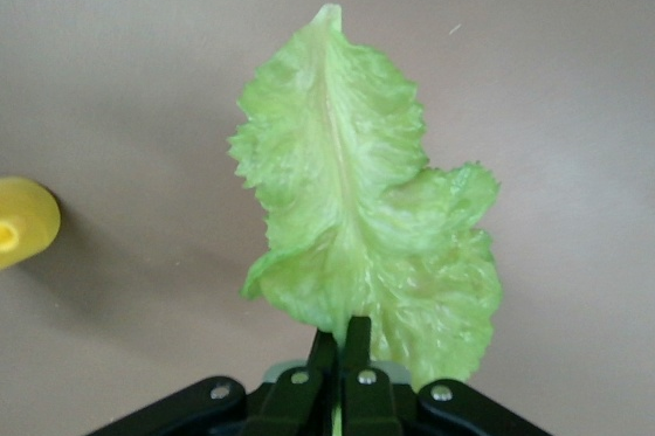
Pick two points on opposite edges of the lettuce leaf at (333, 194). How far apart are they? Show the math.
Actual size ~ 12.0 cm
Edge pixels: (240, 98), (485, 350)
Size in the image = sqrt((485 - 240)**2 + (350 - 98)**2) = 351 px
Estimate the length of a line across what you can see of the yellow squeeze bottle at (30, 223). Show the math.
Actual size ~ 4.3 cm
Edge pixels: (30, 180), (30, 255)
Size in the image = 255 - 180 = 75 px
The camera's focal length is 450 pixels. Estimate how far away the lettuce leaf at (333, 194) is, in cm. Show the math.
Distance = focal length * actual size / size in the image = 450 * 12.0 / 351 = 15.4 cm
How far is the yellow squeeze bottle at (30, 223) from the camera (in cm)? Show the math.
Distance = focal length * actual size / size in the image = 450 * 4.3 / 75 = 25.8 cm
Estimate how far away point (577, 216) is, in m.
0.320
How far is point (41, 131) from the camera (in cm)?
26.1
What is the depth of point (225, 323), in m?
0.291
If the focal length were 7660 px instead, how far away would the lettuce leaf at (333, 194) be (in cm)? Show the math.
Distance = focal length * actual size / size in the image = 7660 * 12.0 / 351 = 261.9 cm
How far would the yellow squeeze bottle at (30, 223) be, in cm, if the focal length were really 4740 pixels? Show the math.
Distance = focal length * actual size / size in the image = 4740 * 4.3 / 75 = 271.8 cm
